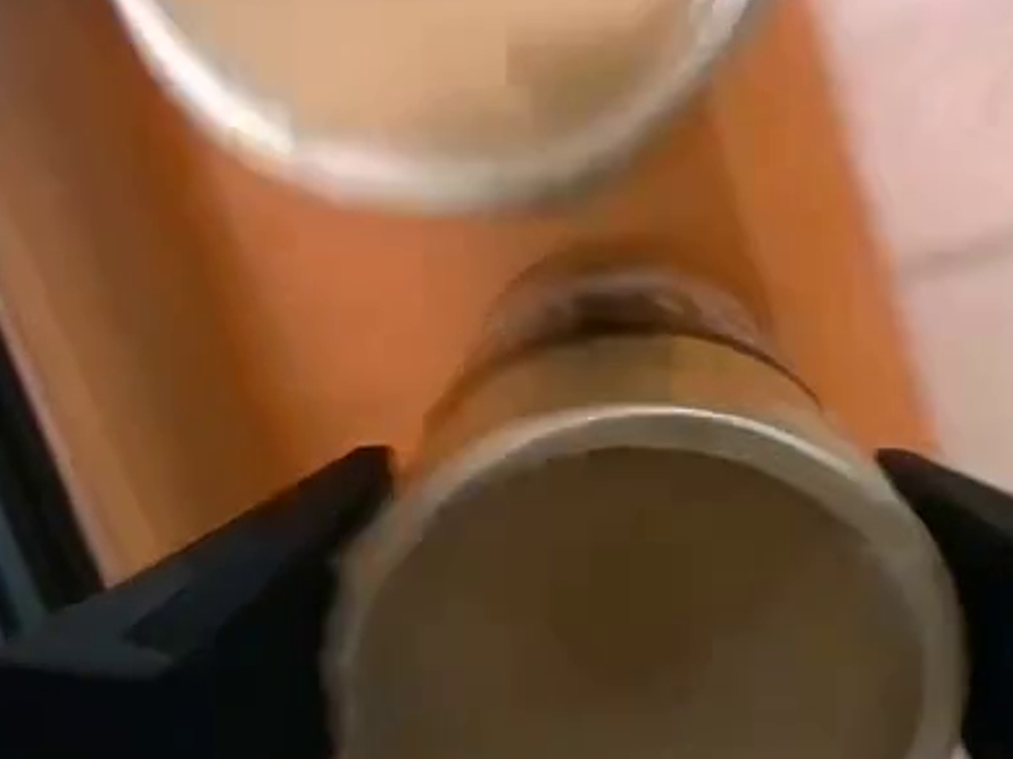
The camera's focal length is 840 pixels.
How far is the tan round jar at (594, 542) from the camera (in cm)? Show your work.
True size ≈ 5.3 cm
Opposite edges: (356, 542), (933, 542)
Size in the image = 933 - 356 = 577 px
Depth = focal length · true size / size in the image = 840 · 5.3 / 577 = 7.7 cm
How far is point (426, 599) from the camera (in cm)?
7.8
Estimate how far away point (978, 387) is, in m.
0.18
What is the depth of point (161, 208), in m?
0.17
